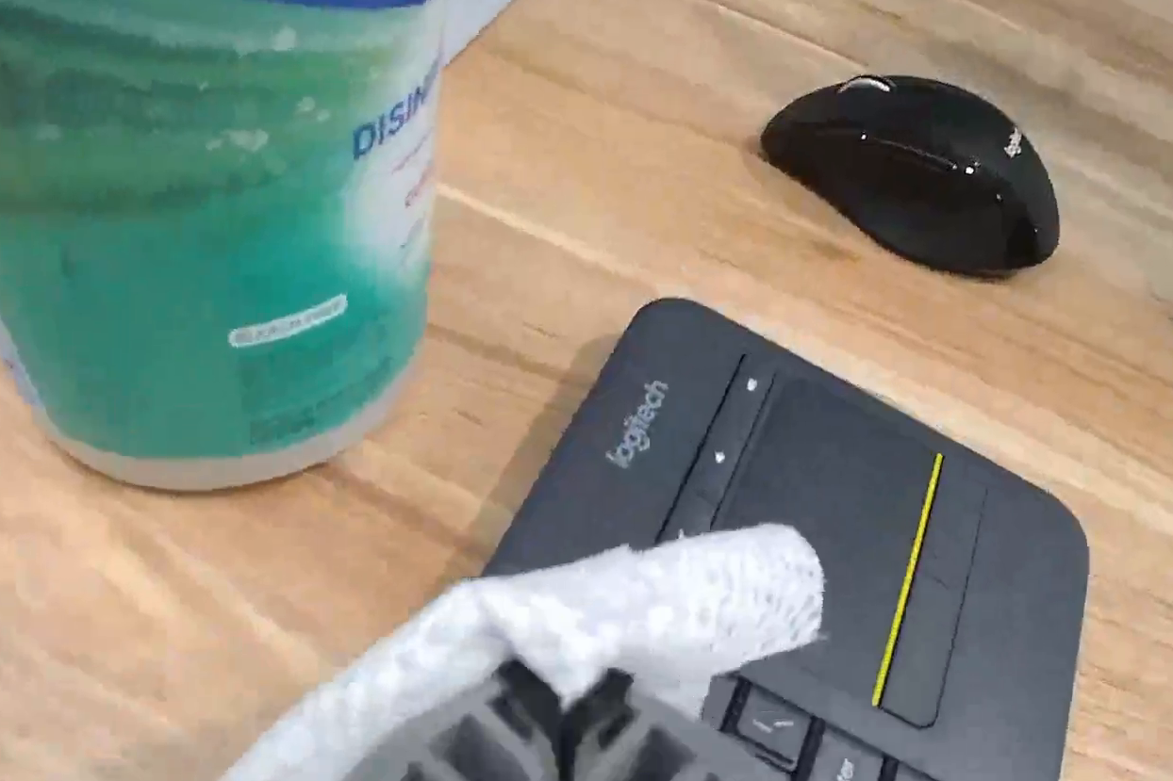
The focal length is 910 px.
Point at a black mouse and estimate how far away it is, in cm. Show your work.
Pixel: (930, 171)
Opposite edges: (823, 89), (1046, 257)
Size in the image = √((1046 − 823)² + (257 − 89)²) = 279 px
Physical size ≈ 9.4 cm
Depth = focal length × physical size / size in the image = 910 × 9.4 / 279 = 30.7 cm
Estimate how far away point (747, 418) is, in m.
0.232
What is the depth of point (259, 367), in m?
0.180
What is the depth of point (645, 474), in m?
0.217
